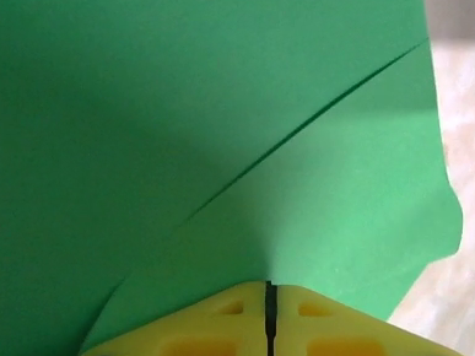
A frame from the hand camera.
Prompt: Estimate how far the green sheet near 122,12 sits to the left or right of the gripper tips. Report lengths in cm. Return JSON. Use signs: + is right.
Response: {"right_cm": -1.9}

